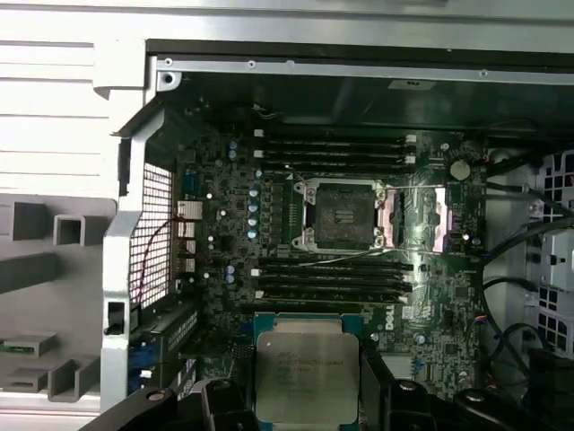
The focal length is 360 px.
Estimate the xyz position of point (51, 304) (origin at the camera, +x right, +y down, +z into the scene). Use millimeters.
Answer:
(-250, 91, 376)

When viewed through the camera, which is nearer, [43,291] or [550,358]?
[550,358]

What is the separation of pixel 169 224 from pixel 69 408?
247mm

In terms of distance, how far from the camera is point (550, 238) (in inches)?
10.99

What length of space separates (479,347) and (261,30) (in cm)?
40.2

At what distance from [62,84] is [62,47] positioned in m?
0.04

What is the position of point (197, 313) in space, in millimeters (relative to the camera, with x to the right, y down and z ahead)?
(-87, 94, 354)

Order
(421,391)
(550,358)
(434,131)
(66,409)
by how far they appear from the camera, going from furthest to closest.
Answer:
(66,409) → (434,131) → (550,358) → (421,391)

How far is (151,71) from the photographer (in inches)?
8.34

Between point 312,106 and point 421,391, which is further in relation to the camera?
point 312,106

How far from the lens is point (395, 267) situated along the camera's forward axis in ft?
1.17

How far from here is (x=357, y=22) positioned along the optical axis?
38.1 centimetres

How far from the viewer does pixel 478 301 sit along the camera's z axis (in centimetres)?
35.9

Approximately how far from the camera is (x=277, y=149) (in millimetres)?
356

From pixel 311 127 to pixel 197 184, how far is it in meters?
0.13

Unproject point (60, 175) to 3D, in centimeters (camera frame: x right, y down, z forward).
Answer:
(-24.4, -4.7, 38.3)

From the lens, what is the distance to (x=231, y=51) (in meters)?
0.21

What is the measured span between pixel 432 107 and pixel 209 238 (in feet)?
0.76

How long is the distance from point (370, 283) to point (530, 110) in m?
0.20

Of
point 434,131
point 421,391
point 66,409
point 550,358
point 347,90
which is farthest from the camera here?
point 66,409

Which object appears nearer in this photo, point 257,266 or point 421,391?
point 421,391

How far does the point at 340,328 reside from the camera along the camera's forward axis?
0.15 m

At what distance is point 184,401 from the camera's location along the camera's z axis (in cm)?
11.0
